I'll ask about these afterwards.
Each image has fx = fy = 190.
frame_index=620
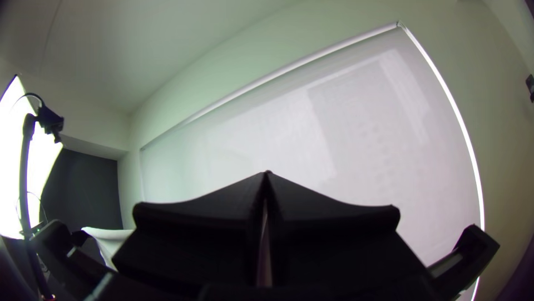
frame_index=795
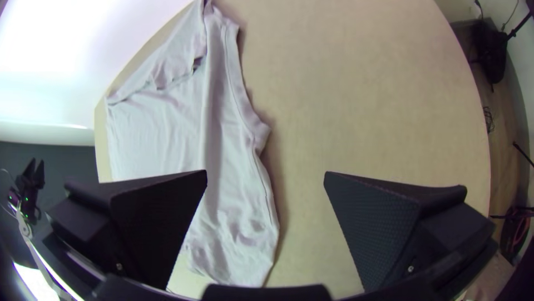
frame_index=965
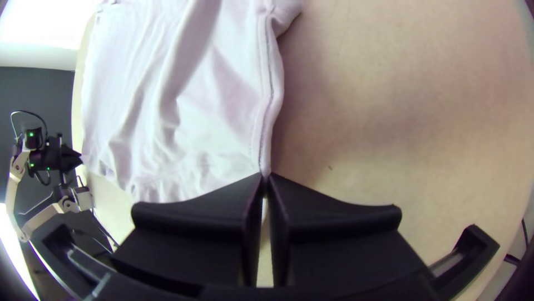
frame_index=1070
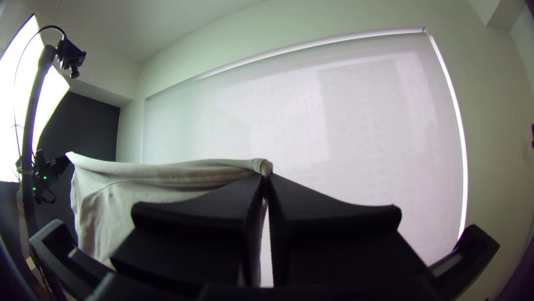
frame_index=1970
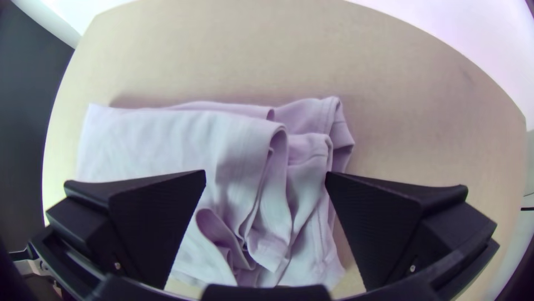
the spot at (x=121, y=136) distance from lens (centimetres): 14.8
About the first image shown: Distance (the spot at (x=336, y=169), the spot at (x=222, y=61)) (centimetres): 71.5
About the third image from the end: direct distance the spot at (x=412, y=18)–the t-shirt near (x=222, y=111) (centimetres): 17.0
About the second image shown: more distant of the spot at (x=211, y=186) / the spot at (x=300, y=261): spot at (x=211, y=186)
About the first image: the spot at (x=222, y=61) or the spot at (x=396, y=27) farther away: spot at (x=222, y=61)
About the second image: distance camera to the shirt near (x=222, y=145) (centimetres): 28.9
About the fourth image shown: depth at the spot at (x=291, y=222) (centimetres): 3.8
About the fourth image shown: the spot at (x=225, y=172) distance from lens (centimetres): 13.2
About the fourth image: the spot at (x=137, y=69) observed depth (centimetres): 131.2
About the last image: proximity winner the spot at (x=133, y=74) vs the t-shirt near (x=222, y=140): t-shirt near (x=222, y=140)
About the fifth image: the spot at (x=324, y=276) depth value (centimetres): 11.2
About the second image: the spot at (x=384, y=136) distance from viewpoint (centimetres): 19.3
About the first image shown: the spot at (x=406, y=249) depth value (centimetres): 3.0
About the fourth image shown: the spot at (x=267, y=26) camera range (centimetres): 79.4
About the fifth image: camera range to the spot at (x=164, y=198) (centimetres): 6.6
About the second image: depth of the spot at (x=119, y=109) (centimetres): 48.9
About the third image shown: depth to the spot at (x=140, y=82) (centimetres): 19.8
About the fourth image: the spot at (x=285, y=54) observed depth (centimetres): 79.9
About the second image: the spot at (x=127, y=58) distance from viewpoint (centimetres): 48.3
